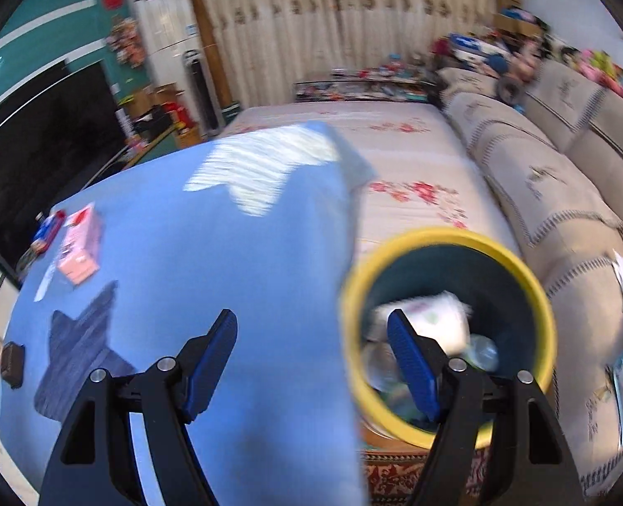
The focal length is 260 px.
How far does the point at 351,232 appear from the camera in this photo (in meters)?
0.262

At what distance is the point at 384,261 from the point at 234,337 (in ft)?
0.588

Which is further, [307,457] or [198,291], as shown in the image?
[198,291]

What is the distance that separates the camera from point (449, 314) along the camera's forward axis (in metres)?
0.239

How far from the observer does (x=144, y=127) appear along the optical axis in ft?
4.794

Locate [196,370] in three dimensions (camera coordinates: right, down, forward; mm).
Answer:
(-37, 38, 70)

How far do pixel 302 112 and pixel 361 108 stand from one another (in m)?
0.462

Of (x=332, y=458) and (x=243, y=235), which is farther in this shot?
(x=243, y=235)

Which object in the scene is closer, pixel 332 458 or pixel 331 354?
pixel 332 458

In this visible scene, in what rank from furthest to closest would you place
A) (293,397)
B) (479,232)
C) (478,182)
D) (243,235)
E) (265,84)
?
(265,84)
(478,182)
(479,232)
(243,235)
(293,397)

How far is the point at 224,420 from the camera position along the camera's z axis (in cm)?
12.8

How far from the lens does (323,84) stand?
1969 mm

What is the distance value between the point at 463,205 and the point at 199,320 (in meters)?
1.065

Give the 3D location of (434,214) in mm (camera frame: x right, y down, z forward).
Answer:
(476, -146, 898)

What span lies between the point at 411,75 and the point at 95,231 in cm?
241.3

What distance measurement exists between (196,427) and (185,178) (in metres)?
0.295

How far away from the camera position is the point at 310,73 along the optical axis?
208.2cm

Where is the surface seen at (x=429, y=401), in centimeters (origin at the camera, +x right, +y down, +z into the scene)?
(3.6, 4.5, 6.1)

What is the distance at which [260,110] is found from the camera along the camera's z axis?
205.9cm

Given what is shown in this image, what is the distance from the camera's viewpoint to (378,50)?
1.831 meters

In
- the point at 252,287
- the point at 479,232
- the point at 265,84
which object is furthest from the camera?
the point at 265,84

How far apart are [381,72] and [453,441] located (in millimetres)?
2469

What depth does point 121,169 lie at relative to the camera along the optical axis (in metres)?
1.288
